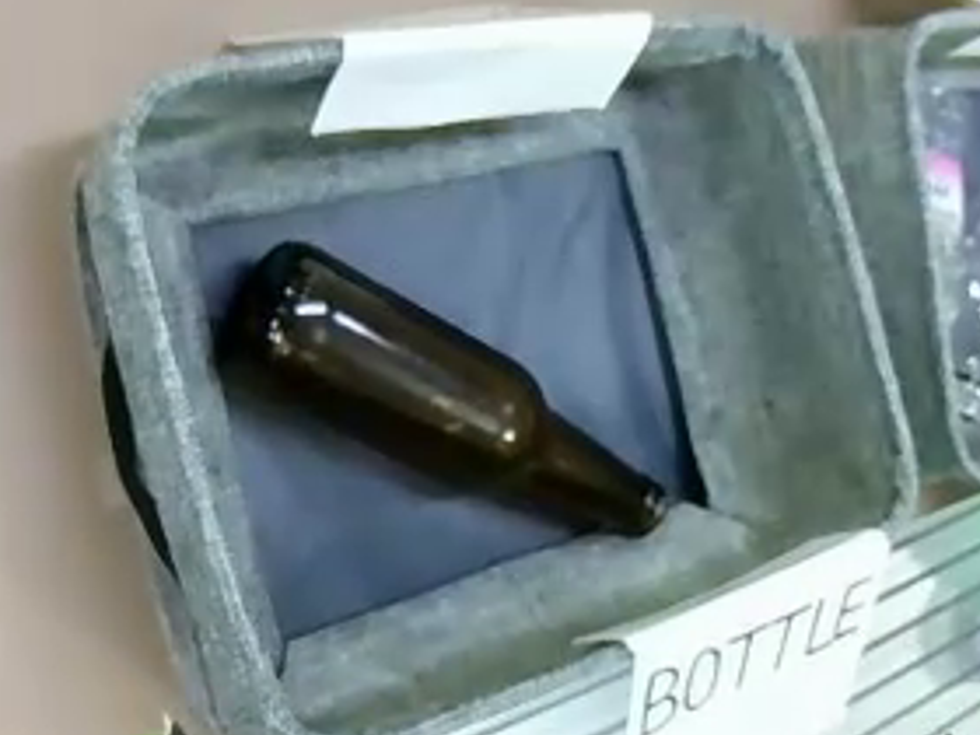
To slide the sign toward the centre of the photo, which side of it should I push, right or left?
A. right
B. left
A.
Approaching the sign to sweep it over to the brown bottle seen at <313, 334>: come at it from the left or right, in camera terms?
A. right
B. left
A.
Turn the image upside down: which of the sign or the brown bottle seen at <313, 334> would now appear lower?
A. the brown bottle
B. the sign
A.
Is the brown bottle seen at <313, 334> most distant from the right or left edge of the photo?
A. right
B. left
A.
